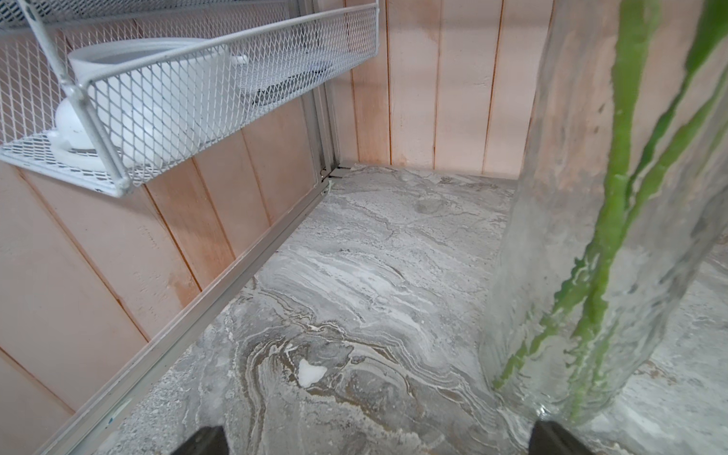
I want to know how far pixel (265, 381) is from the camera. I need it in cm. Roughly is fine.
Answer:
Its depth is about 22 centimetres.
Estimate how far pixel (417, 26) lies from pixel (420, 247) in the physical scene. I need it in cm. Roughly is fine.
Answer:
Roughly 27 centimetres in a straight line.
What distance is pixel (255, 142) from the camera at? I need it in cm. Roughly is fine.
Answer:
About 40 centimetres.
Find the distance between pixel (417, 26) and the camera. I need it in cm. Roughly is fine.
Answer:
The depth is 41 centimetres.
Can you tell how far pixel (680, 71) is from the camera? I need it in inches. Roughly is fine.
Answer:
About 3 inches.
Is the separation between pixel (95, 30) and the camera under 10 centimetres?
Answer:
no
